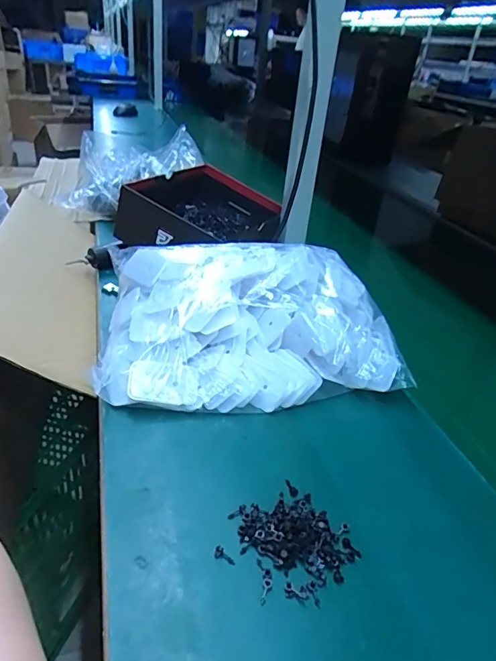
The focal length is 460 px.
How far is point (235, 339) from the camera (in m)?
0.510
